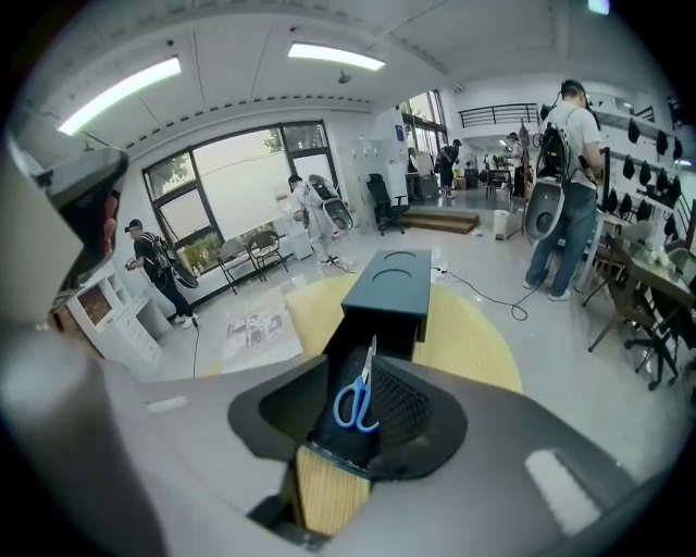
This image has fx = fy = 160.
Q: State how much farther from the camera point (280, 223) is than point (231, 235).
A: Looks like 0.45 meters.
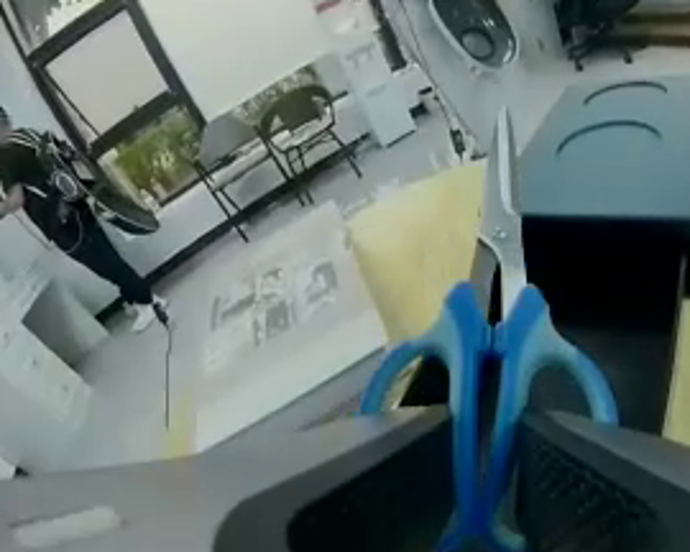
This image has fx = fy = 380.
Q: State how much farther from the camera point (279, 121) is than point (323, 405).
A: Looks like 2.52 meters.
